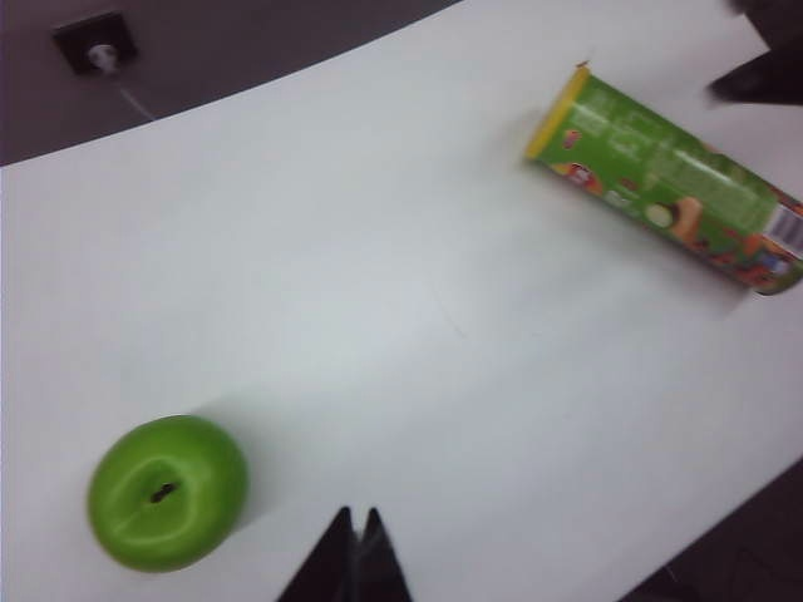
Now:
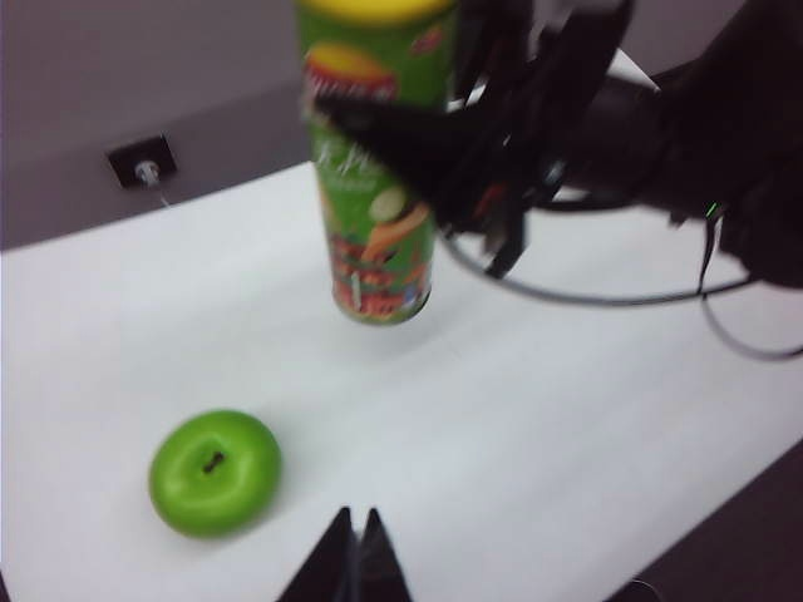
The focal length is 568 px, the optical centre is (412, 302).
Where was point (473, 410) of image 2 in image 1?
[475, 401]
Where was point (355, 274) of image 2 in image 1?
moved
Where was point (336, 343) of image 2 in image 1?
[318, 317]
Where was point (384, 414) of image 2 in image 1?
[372, 405]
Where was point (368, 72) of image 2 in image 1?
moved
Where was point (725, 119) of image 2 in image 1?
moved
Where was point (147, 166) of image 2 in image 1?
[102, 50]
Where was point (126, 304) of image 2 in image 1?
[59, 262]
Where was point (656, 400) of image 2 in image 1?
[684, 391]
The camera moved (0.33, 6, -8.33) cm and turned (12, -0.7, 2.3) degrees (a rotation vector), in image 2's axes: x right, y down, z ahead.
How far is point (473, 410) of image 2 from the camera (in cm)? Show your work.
Same point in image 1: (475, 401)
Lens distortion: small
Corrected for the turn = (475, 401) rotated by (-12, 0.7, -2.3) degrees = (493, 527)
Shift in y = 527 − 410 = 117 px
Pixels from centre = 527 − 302 = 225 px
Depth = (focal length × move down − pixels from centre × move ahead) ÷ shift = (568 × 6 − 225 × (-8.33)) ÷ 117 = (3408 − (-1874.25)) ÷ 117 = 5282.25 ÷ 117 = 45.1 cm
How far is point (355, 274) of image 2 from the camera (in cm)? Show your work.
Same point in image 1: it moved, so can't triangulate
Depth ≈ 33.3 cm
